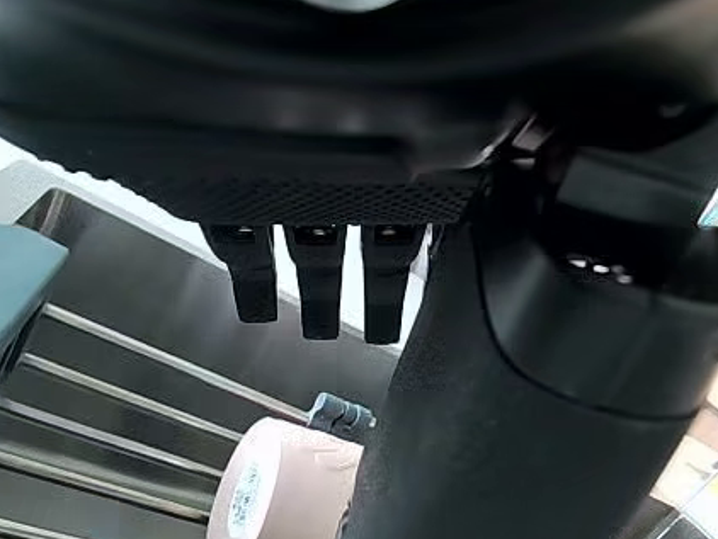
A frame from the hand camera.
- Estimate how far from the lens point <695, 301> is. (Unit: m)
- I'd estimate 0.057 m.
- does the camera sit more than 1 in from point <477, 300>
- Yes
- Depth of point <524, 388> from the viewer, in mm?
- Close to 61 mm.
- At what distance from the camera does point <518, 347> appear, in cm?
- Roughly 6.1 cm.
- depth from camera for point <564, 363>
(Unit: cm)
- 5.9 cm or so.
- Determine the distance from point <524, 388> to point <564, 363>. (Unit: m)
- Close to 0.006 m.
